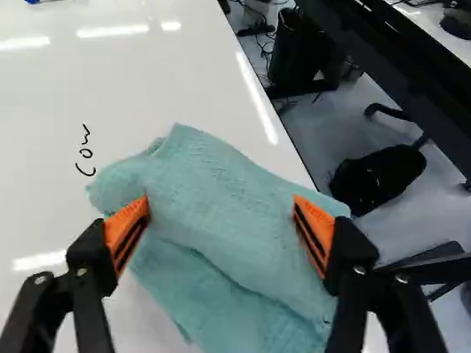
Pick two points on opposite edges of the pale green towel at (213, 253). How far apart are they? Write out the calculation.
Actual span ≈ 14.9 cm
Opposite edges: (176, 324), (259, 166)
Apparent span = √((259 - 176)² + (324 - 166)²) = 178 px
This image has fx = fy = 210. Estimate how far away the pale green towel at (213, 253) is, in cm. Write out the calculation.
Depth = focal length · actual span / apparent span = 210 · 14.9 / 178 = 17.6 cm
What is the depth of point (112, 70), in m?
0.324
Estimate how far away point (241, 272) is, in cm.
14.8
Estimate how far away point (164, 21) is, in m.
0.401
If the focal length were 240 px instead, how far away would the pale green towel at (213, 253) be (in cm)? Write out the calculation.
Depth = focal length · actual span / apparent span = 240 · 14.9 / 178 = 20.1 cm
